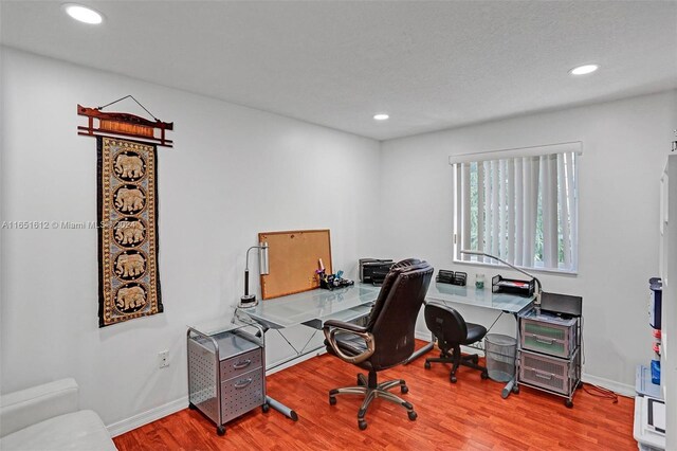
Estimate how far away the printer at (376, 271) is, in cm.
378.1
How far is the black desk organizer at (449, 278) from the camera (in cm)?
365.9
